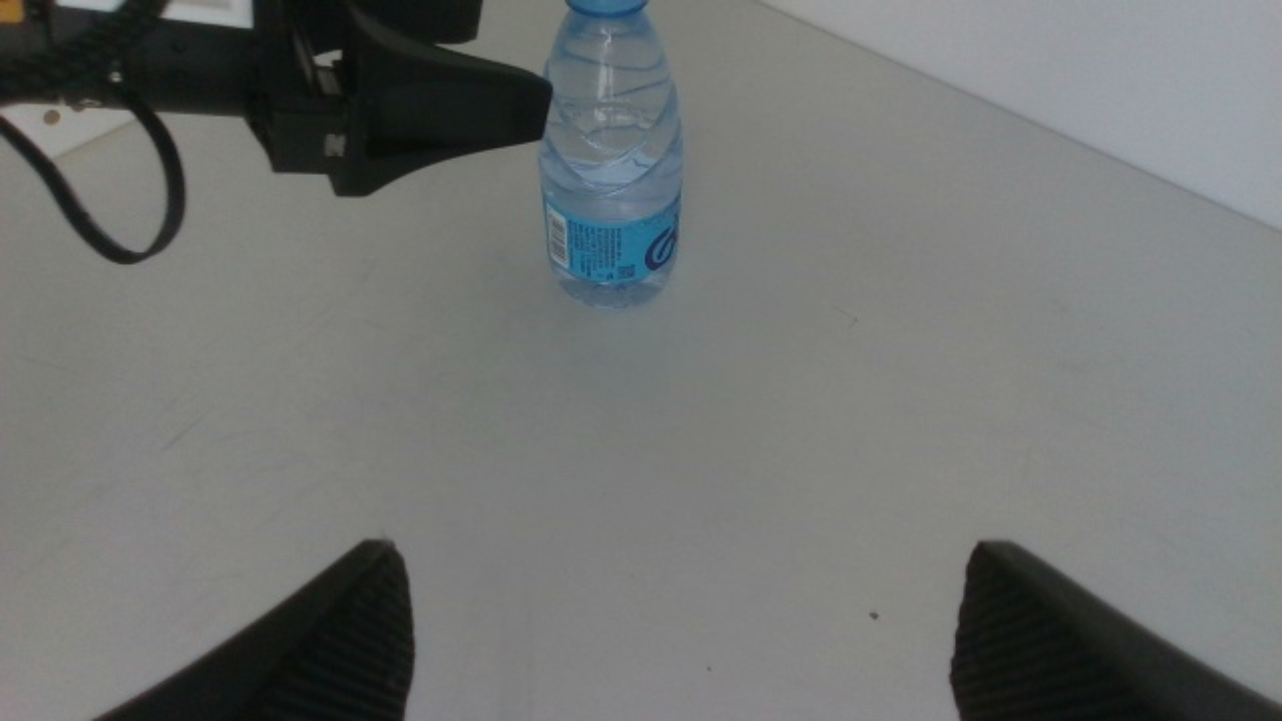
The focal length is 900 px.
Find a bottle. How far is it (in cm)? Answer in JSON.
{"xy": [611, 139], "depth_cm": 37.2}
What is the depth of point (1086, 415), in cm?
41.9
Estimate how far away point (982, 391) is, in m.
0.43
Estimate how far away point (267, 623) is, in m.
0.09
